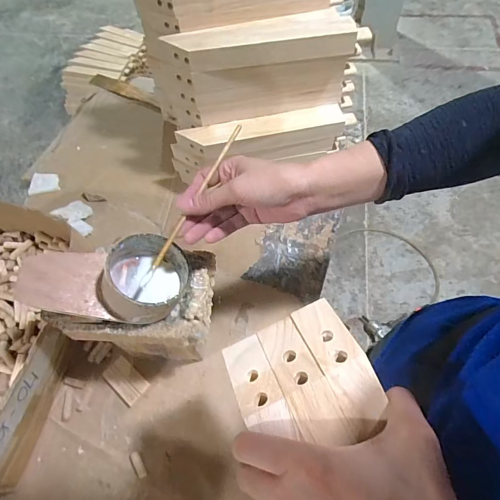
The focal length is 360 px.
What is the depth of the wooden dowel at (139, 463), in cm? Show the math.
Opposite edges: (132, 451), (143, 478)
Real size ≈ 3.6 cm
Size in the image = sqrt((143 - 132)^2 + (478 - 451)^2) = 29 px
Distance from the camera = focal length * real size / size in the image = 360 * 3.6 / 29 = 44.7 cm
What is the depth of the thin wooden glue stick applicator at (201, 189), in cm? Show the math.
Opposite edges: (240, 125), (151, 272)
Real size ≈ 17.3 cm
Size in the image = sqrt((240 - 151)^2 + (272 - 125)^2) = 172 px
Distance from the camera = focal length * real size / size in the image = 360 * 17.3 / 172 = 36.2 cm
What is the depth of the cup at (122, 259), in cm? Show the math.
Opposite edges: (99, 279), (189, 279)
Real size ≈ 9.3 cm
Size in the image = 189 - 99 = 90 px
Distance from the camera = focal length * real size / size in the image = 360 * 9.3 / 90 = 37.2 cm
